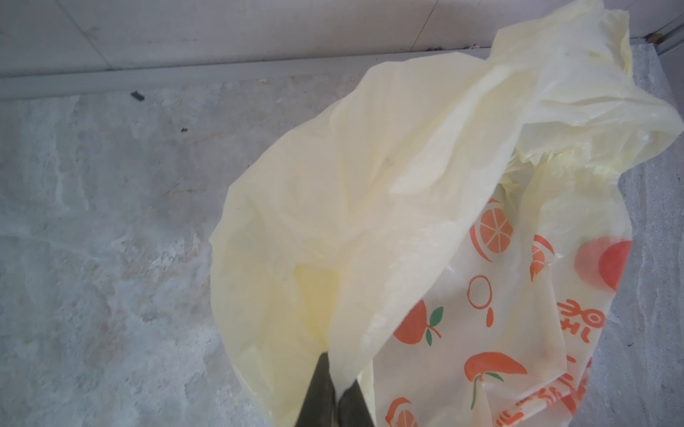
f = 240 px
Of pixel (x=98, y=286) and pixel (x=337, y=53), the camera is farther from pixel (x=337, y=53).
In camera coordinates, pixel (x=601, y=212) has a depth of 21.2 cm.
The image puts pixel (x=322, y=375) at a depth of 7.8 cm.
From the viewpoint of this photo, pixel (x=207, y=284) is 19.3 cm away.
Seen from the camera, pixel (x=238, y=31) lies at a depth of 21.9 cm.
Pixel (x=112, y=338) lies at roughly 17.6 cm from the camera.
